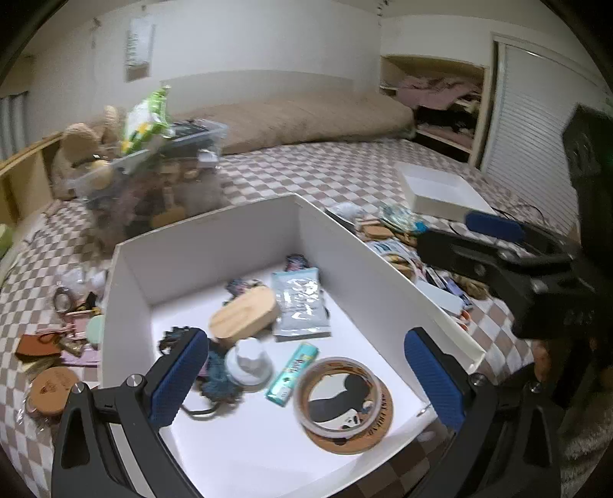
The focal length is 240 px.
Between the teal tube at (293, 374) and the foil packet at (301, 303), what's closest to the camera? Answer in JSON.
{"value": "teal tube"}

Can you tell how far the spot at (359, 101) is from the camera (cm)? Answer in JSON.
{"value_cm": 112.3}

The white cup at (249, 362) vs the wooden oval block at (243, 316): is the first one farther from the camera? Answer in JSON.
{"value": false}

Can you tell how much farther the camera is from the spot at (323, 107) than from the tape roll at (339, 397) (cm)? Answer in JSON.
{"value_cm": 76.3}

What's the z-distance of the white open box at (215, 234) from the camera (cm)? Answer in JSON.
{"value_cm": 30.0}

Estimate depth: the spot at (457, 172). [cm] Answer in JSON.
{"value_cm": 87.2}

At what distance from the camera does the spot at (444, 402) appear (cm)? Answer in JSON.
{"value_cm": 6.4}

